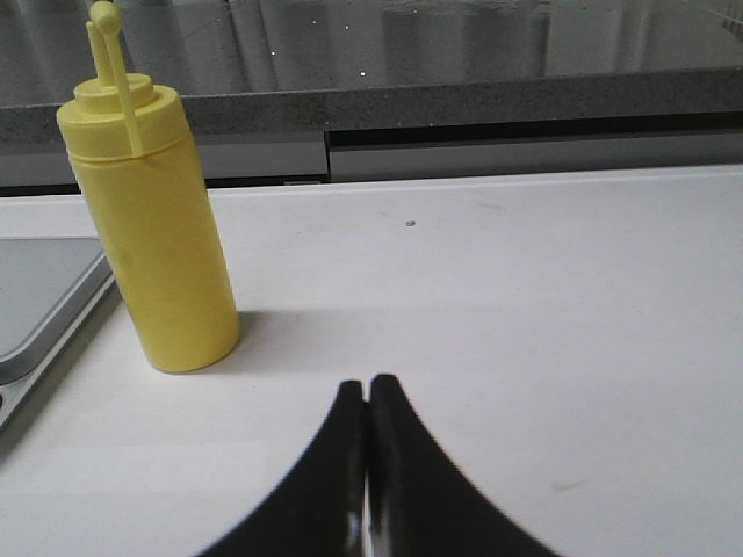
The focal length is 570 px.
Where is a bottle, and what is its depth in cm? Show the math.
Pixel: (150, 221)
Opposite edges: (88, 204), (201, 168)
Size in the image = √((201 - 88)² + (204 - 168)²) = 119 px
Real size ≈ 6.0 cm
Depth = focal length × real size / size in the image = 570 × 6.0 / 119 = 28.7 cm
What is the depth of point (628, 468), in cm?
28.0
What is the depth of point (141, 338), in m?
0.352
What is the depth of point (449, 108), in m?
0.530
